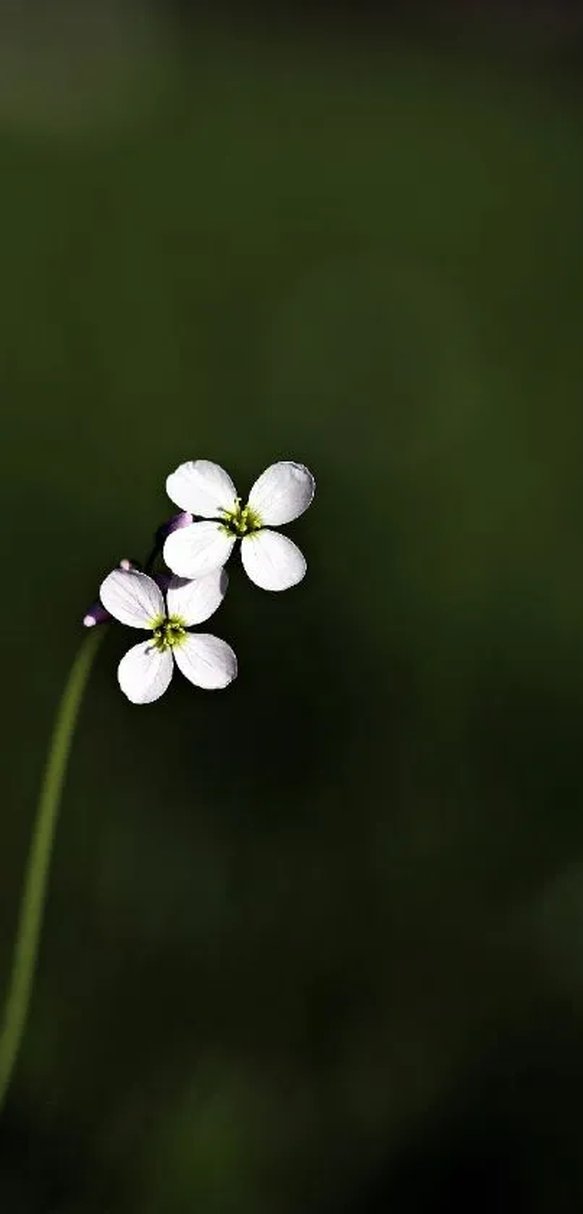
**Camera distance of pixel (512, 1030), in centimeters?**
29.0

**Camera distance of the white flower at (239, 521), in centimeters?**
22.0

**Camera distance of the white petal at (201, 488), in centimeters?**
22.1

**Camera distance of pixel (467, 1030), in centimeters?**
29.0

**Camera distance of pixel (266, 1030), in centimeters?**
28.9

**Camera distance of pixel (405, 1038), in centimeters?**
28.8

